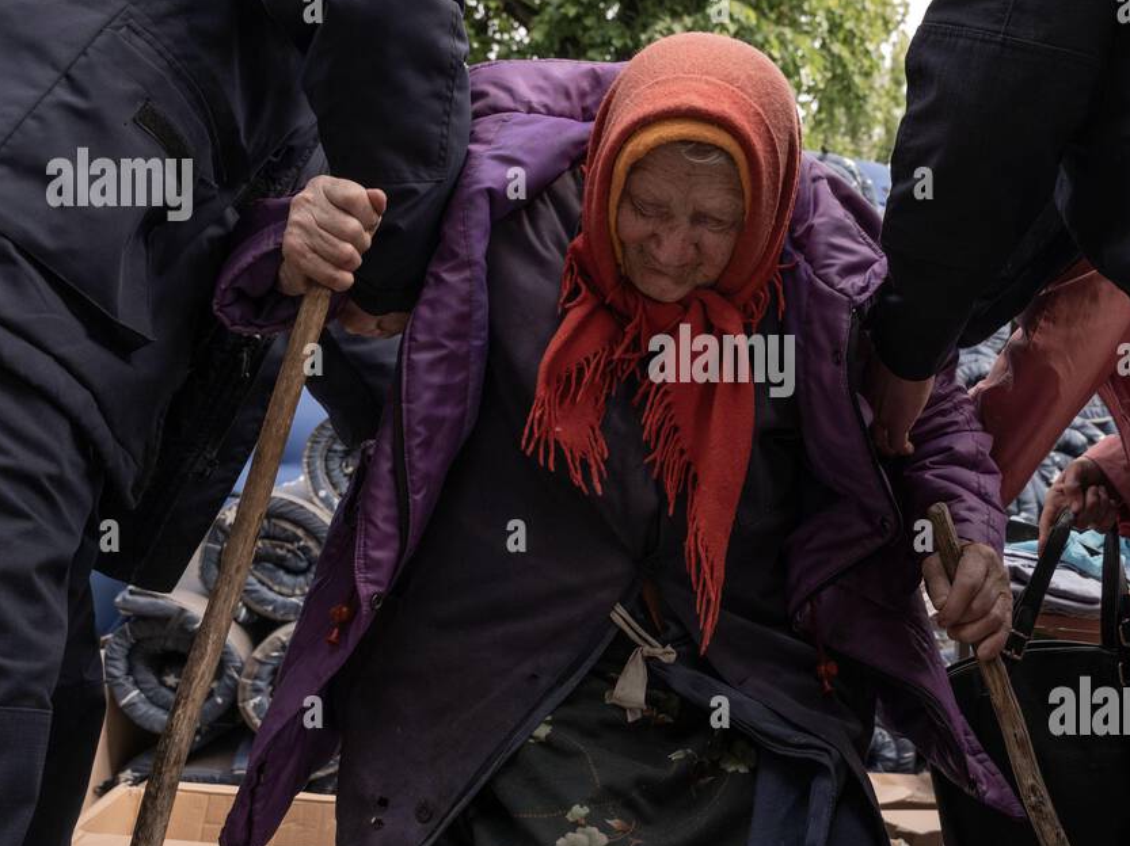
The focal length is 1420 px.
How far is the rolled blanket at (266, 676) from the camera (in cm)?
390.8
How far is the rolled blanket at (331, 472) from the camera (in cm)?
425.8
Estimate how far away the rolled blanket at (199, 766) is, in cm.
393.6
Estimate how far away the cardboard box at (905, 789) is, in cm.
370.5
